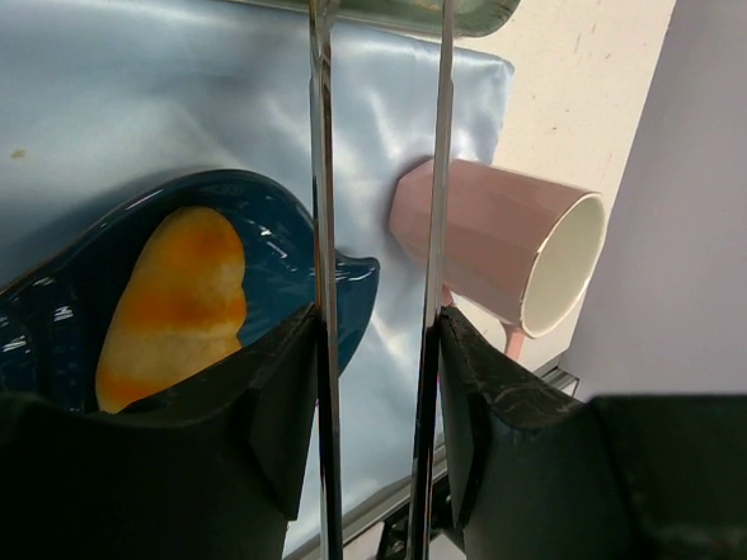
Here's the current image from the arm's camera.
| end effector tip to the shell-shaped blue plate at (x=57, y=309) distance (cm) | 11.8 |
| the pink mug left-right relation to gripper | right |
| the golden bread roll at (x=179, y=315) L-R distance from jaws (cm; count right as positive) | -7.8 |
